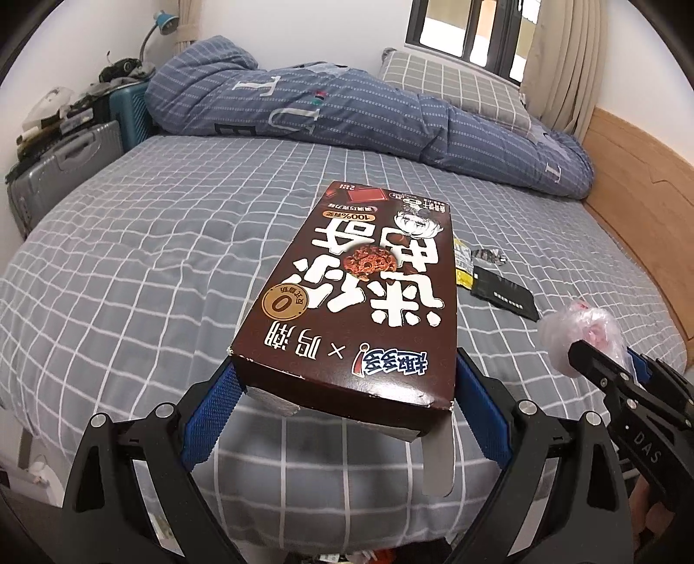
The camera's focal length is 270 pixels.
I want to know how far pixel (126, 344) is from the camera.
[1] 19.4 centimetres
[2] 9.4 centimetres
1
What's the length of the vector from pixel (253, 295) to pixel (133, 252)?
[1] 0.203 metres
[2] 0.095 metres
1
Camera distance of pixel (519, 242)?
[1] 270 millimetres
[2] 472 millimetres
2
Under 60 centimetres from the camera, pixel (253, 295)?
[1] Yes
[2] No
1
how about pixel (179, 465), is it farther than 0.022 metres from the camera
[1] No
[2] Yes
2
